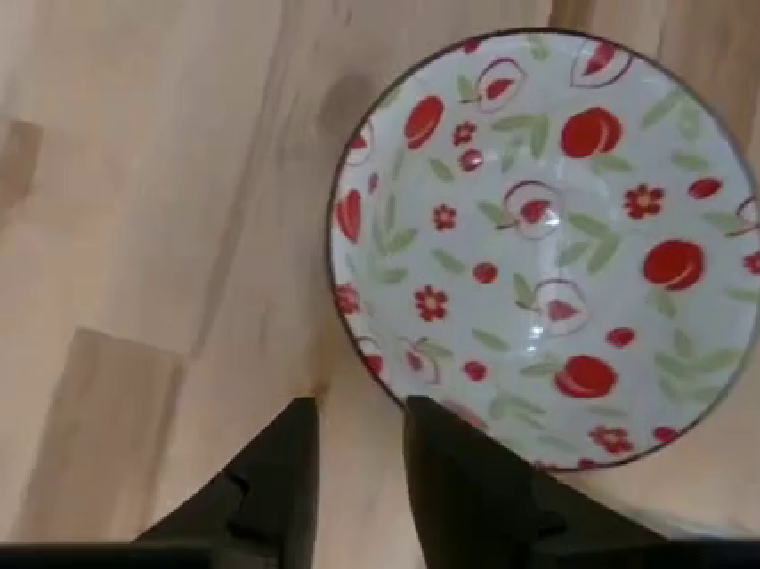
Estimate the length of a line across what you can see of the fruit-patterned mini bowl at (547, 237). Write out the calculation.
Real size ≈ 12.4 cm
Opposite edges: (348, 146), (753, 338)
Apparent size = √((753 − 348)² + (338 − 146)²) = 448 px
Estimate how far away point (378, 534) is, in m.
0.196
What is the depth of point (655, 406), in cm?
16.3
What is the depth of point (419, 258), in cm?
19.7
